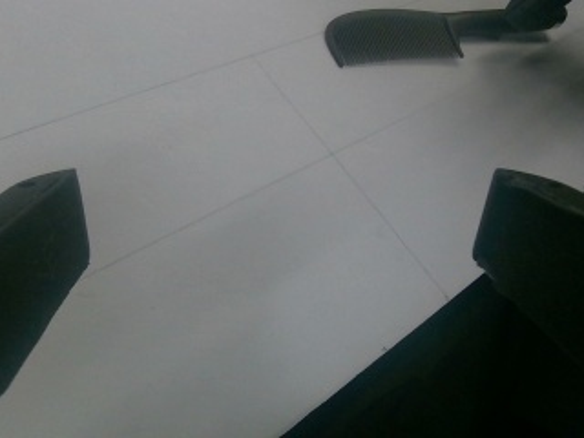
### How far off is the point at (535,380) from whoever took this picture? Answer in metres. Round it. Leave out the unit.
0.21

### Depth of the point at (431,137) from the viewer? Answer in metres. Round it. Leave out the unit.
0.28

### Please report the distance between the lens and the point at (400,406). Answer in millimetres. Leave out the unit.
192

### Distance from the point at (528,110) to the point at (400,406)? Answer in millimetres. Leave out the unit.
250

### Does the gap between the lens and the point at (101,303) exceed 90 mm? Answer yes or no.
Yes.

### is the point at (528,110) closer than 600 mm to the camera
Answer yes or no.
Yes.

